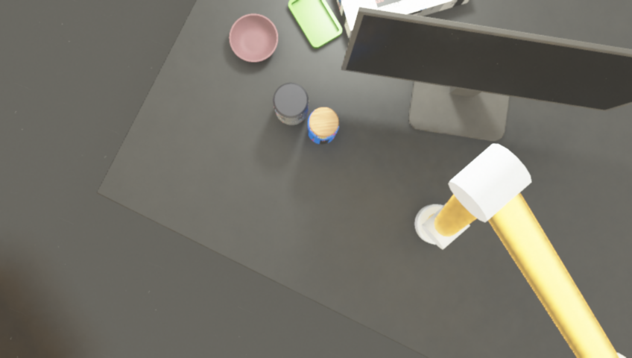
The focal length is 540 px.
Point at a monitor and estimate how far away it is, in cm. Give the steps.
Pixel: (483, 70)
Edge pixels: (344, 60), (625, 105)
Size in the image = sqrt((625 - 344)**2 + (105 - 60)**2) = 285 px
Actual size ~ 55.8 cm
Distance = focal length * actual size / size in the image = 540 * 55.8 / 285 = 105.7 cm
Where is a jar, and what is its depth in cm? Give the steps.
Pixel: (323, 125)
Edge pixels: (323, 107), (323, 143)
Size in the image = 143 - 107 = 36 px
Actual size ~ 7.7 cm
Distance = focal length * actual size / size in the image = 540 * 7.7 / 36 = 115.5 cm
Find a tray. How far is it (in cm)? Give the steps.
Pixel: (315, 21)
Edge pixels: (300, 26), (330, 9)
Size in the image = sqrt((330 - 300)**2 + (26 - 9)**2) = 34 px
Actual size ~ 7.8 cm
Distance = focal length * actual size / size in the image = 540 * 7.8 / 34 = 123.9 cm
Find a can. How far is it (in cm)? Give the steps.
Pixel: (291, 103)
Edge pixels: (273, 104), (308, 104)
Size in the image = 308 - 273 = 35 px
Actual size ~ 7.0 cm
Distance = focal length * actual size / size in the image = 540 * 7.0 / 35 = 108.0 cm
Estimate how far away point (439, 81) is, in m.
1.087
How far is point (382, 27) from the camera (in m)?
0.818
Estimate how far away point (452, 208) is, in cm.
83.1
